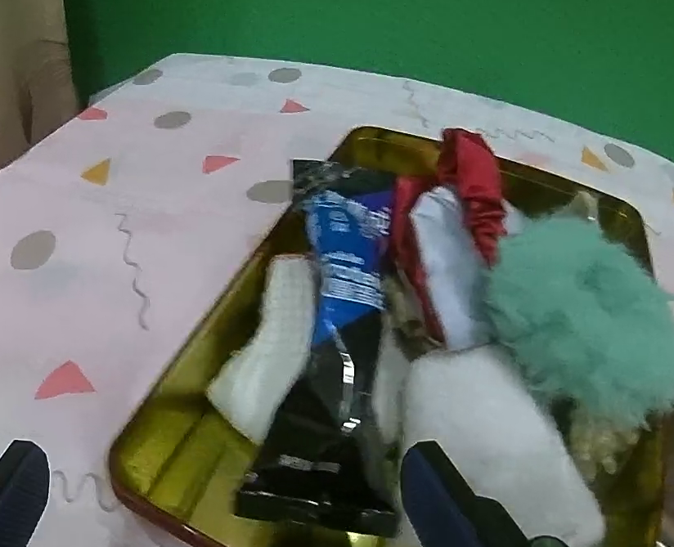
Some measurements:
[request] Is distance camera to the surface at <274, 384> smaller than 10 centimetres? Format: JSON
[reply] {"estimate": false}
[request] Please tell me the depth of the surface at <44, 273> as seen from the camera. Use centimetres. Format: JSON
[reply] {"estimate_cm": 25.4}
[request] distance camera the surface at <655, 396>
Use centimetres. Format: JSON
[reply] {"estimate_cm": 13.5}
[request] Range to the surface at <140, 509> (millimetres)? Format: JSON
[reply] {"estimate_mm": 129}
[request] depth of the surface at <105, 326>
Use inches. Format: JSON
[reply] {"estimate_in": 9.0}
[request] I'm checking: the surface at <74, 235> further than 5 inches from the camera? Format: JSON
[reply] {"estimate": true}
